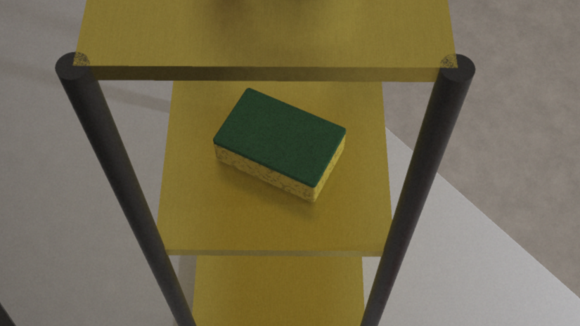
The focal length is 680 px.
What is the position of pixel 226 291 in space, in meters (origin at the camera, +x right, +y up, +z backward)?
(-0.086, -0.173, -0.918)

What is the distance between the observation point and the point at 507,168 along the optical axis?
6.748ft

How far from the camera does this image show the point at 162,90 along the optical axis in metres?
1.101

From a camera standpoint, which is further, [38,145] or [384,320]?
[38,145]

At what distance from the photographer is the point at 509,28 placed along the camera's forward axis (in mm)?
2330

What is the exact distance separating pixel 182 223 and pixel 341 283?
33.2 cm

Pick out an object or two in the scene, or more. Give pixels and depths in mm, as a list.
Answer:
- sponge [280,144]: 662 mm

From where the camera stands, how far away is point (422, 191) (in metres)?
0.518

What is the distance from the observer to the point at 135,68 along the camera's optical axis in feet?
1.333

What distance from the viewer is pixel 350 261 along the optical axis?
94.0 cm

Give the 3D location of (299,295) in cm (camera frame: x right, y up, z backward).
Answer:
(1.2, -17.7, -91.6)

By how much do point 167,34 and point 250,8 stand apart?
5.4 centimetres

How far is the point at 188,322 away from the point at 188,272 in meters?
0.131

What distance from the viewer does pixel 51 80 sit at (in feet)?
3.645

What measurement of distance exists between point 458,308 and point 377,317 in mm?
181

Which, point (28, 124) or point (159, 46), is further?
point (28, 124)

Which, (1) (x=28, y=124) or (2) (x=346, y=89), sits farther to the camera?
(1) (x=28, y=124)

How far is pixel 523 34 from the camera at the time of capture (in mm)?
2316
